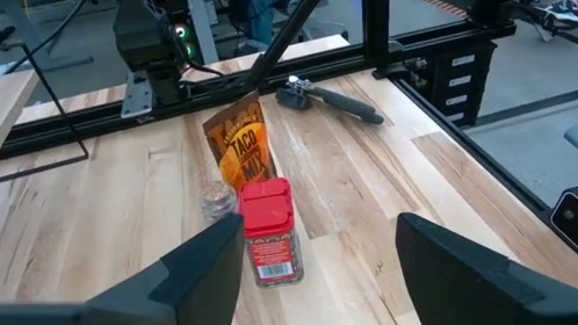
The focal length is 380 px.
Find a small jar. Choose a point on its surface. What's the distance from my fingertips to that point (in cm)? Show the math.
Where the fingertips would meet: at (326, 233), depth ≈ 11.0 cm
Small jar: at (267, 206), depth ≈ 32.6 cm
Forward = object depth - fingertip depth = 32.6 - 11.0 = 21.6 cm
Right of the fingertips ≈ -3.1 cm
Down from the fingertips ≈ 1.4 cm
Straight-line distance = √(forward² + right² + down²) = √(21.6² + (-3.1)² + 1.4²) = 21.9 cm
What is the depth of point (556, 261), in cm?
33.8
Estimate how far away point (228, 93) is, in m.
0.638
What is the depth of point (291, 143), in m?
0.534
